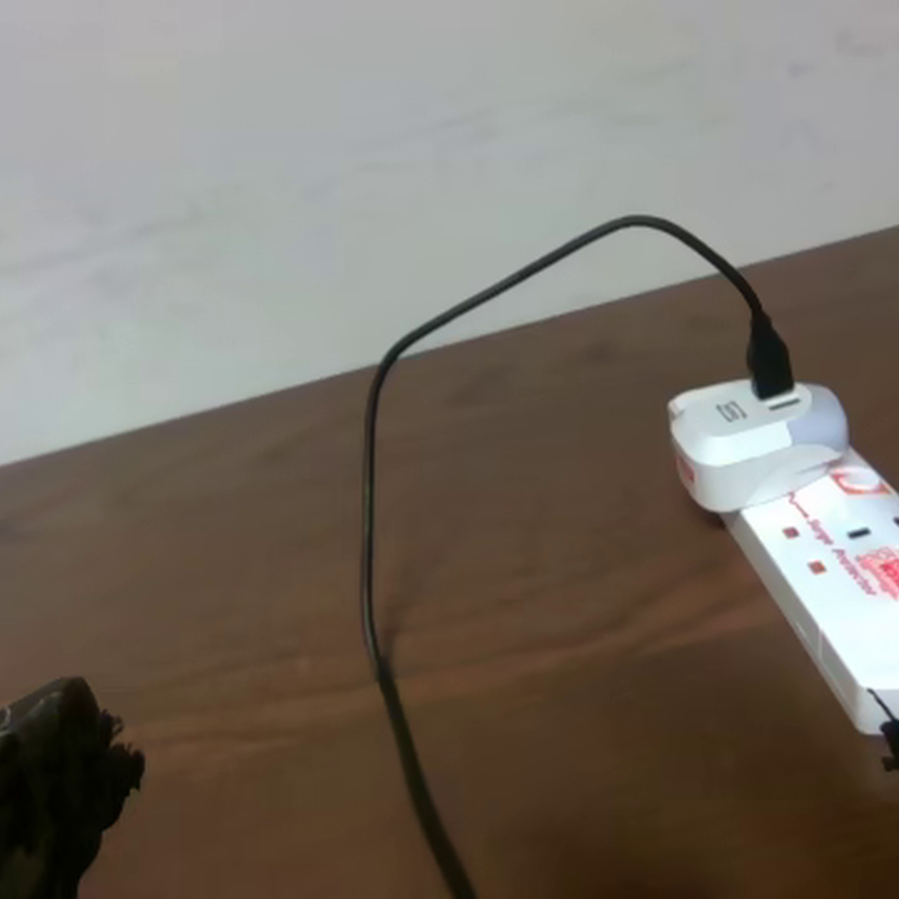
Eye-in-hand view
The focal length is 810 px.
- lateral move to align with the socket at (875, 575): 13.9 centimeters right
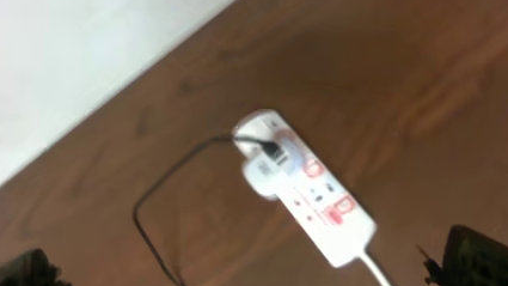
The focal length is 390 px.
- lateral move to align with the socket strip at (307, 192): 8.3 centimeters right
